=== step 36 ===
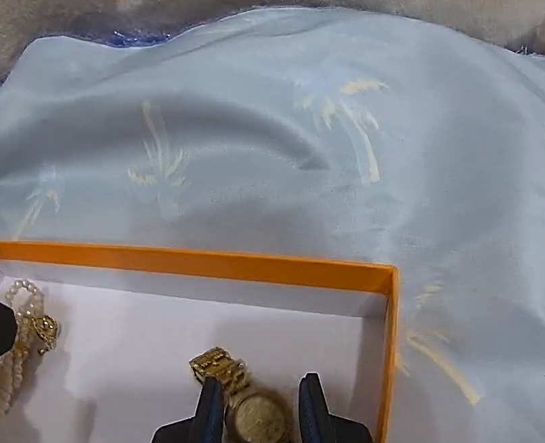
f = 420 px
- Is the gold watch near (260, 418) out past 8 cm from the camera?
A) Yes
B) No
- A) Yes
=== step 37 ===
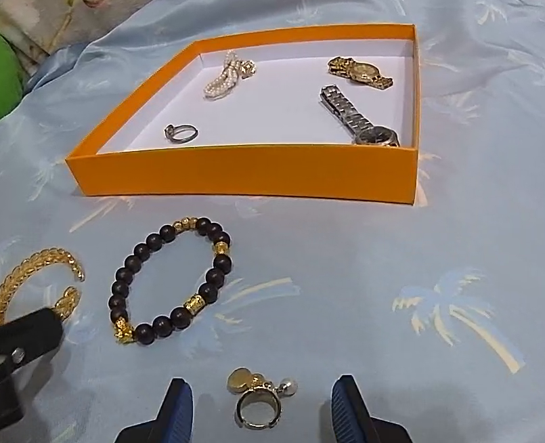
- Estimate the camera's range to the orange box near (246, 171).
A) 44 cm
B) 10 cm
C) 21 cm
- C) 21 cm
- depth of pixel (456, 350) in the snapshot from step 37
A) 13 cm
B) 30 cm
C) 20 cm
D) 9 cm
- A) 13 cm
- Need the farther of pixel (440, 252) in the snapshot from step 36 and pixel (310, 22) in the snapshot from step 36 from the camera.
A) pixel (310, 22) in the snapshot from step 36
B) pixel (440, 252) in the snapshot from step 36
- A) pixel (310, 22) in the snapshot from step 36
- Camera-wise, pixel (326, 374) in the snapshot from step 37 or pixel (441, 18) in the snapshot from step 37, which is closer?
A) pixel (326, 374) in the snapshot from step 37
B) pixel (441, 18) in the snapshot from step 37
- A) pixel (326, 374) in the snapshot from step 37
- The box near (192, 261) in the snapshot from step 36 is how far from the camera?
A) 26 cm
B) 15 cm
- B) 15 cm
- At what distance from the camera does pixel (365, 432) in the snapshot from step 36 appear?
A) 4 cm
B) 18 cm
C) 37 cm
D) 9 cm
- D) 9 cm
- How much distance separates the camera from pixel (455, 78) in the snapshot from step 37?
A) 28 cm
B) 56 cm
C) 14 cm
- A) 28 cm
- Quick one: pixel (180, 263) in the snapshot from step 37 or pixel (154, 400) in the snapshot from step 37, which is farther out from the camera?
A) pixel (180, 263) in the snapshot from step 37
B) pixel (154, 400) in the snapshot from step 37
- A) pixel (180, 263) in the snapshot from step 37
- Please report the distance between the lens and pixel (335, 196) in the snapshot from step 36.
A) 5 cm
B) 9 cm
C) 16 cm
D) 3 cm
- C) 16 cm
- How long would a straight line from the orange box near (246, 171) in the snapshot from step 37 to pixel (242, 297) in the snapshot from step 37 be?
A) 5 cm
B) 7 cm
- B) 7 cm
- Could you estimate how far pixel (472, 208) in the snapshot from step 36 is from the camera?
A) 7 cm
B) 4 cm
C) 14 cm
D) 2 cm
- C) 14 cm
